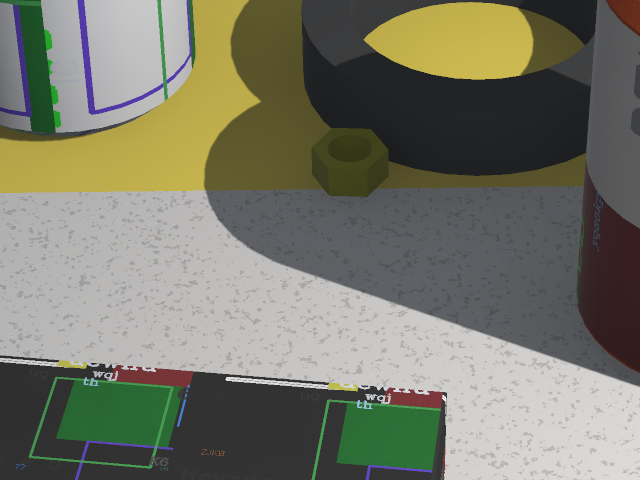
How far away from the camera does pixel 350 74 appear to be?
65.9 cm

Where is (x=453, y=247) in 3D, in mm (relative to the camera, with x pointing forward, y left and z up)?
(635, -37, -2)

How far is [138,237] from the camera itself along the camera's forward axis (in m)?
0.641

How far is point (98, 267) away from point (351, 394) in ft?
0.428

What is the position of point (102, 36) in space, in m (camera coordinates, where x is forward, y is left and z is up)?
(0.652, 0.062, 0.058)

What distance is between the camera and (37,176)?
66.4cm

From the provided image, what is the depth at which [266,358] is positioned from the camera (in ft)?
1.973

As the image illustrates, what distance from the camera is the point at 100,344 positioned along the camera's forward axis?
0.607 metres

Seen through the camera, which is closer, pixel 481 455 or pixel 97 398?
pixel 97 398

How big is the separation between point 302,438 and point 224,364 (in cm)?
9.0

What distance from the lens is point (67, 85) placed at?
65.9 cm

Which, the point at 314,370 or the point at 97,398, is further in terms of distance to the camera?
the point at 314,370

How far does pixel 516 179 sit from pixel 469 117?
0.083ft

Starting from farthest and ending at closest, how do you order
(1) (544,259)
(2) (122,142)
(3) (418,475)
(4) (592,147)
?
(2) (122,142)
(1) (544,259)
(4) (592,147)
(3) (418,475)

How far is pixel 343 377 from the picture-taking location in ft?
1.953

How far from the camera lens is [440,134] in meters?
0.653

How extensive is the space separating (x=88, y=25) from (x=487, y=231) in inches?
5.03

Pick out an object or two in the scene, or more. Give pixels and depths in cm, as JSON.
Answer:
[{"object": "nut", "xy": [350, 162], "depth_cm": 64.9}]
